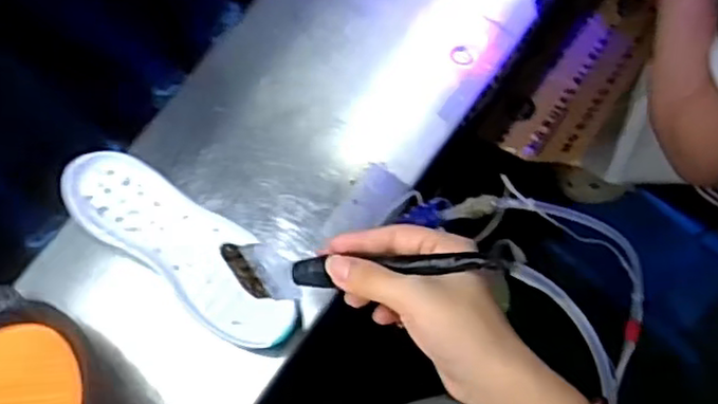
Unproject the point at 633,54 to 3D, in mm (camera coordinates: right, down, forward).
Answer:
(298, -158, 794)

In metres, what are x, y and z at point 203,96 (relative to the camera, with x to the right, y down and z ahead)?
(-0.146, -0.097, 0.706)

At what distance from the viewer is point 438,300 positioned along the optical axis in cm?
36.2

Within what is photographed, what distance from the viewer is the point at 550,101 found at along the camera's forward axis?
2.739 feet

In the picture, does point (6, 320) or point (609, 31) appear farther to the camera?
point (609, 31)

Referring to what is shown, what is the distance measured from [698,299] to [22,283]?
982 millimetres

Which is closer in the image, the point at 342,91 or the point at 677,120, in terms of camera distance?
the point at 677,120

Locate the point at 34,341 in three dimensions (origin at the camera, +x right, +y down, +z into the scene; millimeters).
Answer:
(-247, 107, 559)

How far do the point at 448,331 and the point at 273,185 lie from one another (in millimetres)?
362

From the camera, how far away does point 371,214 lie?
0.666 meters

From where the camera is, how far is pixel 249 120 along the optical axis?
2.326 feet

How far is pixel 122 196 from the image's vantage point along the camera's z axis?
649mm

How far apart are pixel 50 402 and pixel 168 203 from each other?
0.201 meters

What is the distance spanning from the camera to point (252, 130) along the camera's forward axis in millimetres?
712

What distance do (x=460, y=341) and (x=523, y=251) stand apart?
0.376 metres

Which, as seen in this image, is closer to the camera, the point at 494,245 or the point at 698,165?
the point at 698,165

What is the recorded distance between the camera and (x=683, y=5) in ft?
2.224

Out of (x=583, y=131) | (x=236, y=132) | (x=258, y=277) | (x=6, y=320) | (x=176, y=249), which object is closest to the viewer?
(x=258, y=277)

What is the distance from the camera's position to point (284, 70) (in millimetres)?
715

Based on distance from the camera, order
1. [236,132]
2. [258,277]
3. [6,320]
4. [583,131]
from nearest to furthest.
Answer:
[258,277] < [6,320] < [236,132] < [583,131]

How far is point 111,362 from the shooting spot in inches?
24.34

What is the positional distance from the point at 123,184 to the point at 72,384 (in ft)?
0.630

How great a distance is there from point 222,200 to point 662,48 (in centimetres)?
42.9
